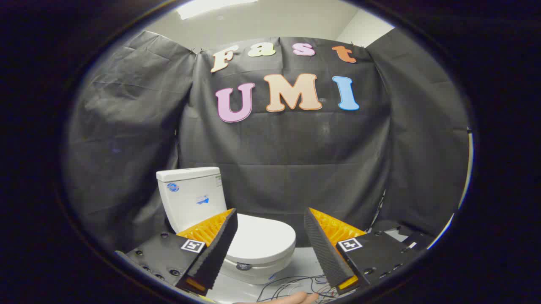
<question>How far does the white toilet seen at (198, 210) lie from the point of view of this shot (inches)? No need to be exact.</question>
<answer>Roughly 20 inches from the viewpoint.</answer>
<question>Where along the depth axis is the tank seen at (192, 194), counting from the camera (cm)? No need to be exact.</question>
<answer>52 centimeters, roughly.</answer>
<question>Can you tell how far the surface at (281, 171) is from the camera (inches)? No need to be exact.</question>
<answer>I'd say 33 inches.</answer>
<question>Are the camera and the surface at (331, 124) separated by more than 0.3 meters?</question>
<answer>Yes</answer>
